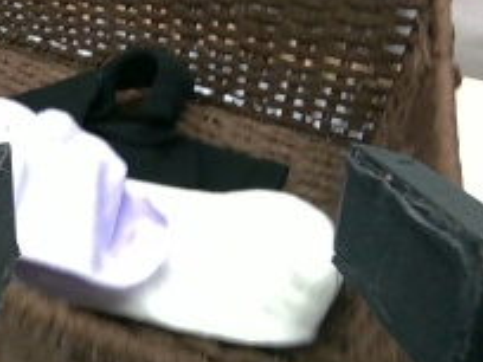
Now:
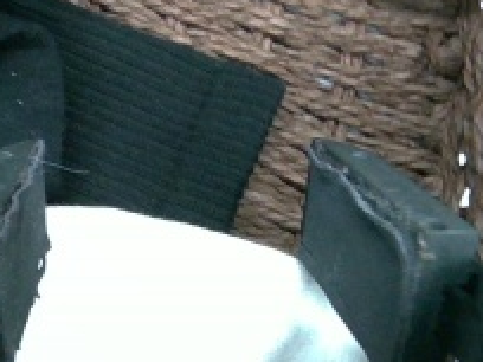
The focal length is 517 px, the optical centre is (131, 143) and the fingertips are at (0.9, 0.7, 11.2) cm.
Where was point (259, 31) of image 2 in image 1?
[276, 153]
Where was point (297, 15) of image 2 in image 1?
[293, 148]
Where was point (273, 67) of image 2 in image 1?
[284, 164]
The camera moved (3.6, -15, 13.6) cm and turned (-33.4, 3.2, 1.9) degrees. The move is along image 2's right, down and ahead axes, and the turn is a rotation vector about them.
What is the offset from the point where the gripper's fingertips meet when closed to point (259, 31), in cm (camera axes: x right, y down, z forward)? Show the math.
Match in image 1: (276, 153)
Lens distortion: small
With the camera's turn undone = (276, 153) rotated by (33.4, -3.2, -1.9) degrees = (263, -187)
Shift in y = -187 - 31 = -218 px
Pixels from centre = -187 - 143 = -330 px
Depth = (focal length · move down - pixels from centre · move ahead) / shift = (517 · (-15) - (-330) · 13.6) / (-218) = (-7755 - (-4488)) / (-218) = -3267 / (-218) = 15.0 cm
Right of the camera = (x - centre x) · depth / focal length = (259 - 131) · 15.0 / 517 = 3.7 cm
Down from the camera = (y - centre y) · depth / focal length = (31 - 143) · 15.0 / 517 = -3.2 cm
Offset = (right, down, depth) - fingertips = (3.7, -3.2, 15.0) - (0.9, 0.7, 11.2) = (2.8, -3.9, 3.8) cm
Is that point where the fingertips would close? no
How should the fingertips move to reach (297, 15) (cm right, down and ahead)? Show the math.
Match in image 1: (293, 148)
Lens distortion: small
With the camera's turn undone = (293, 148) rotated by (33.4, -3.2, -1.9) degrees = (283, -194)
Shift in y = -194 - 15 = -209 px
Pixels from centre = -194 - 143 = -337 px
Depth = (focal length · move down - pixels from centre · move ahead) / shift = (517 · (-15) - (-337) · 13.6) / (-209) = (-7755 - (-4583.2)) / (-209) = -3171.8 / (-209) = 15.2 cm
Right of the camera = (x - centre x) · depth / focal length = (297 - 131) · 15.2 / 517 = 4.9 cm
Down from the camera = (y - centre y) · depth / focal length = (15 - 143) · 15.2 / 517 = -3.8 cm
Offset = (right, down, depth) - fingertips = (4.9, -3.8, 15.2) - (0.9, 0.7, 11.2) = (4.0, -4.5, 4.0) cm
Is that point where the fingertips would close? no
